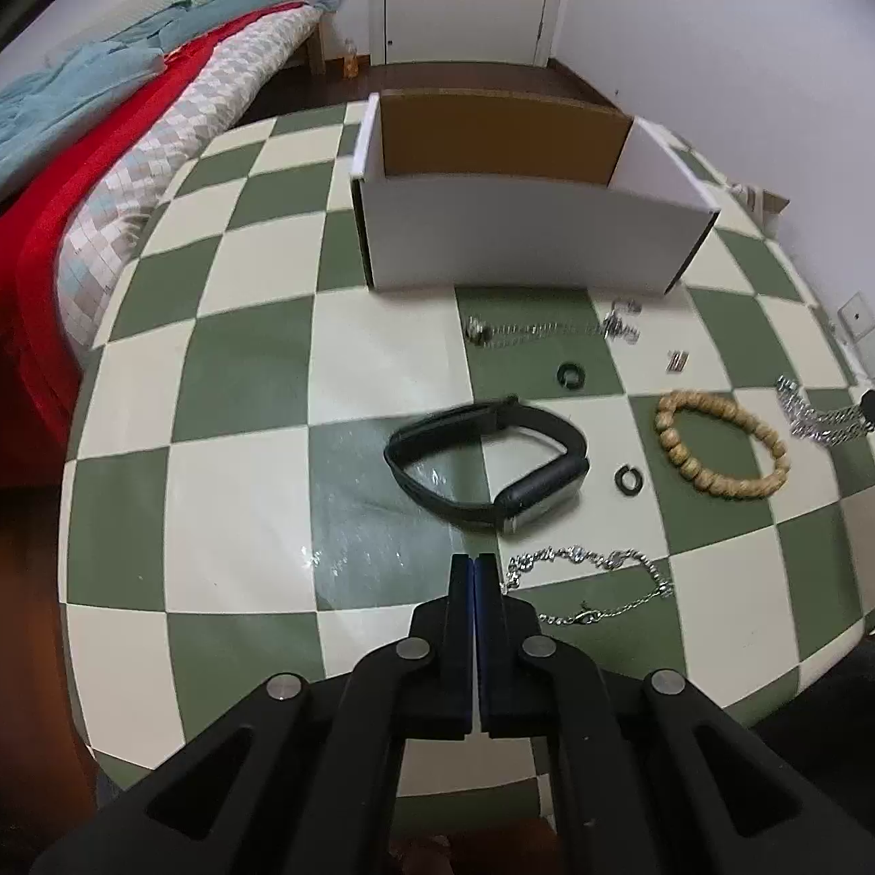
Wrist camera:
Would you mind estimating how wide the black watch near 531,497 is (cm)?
About 7.5 centimeters.
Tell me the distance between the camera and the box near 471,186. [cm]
The depth is 14.8 centimeters.
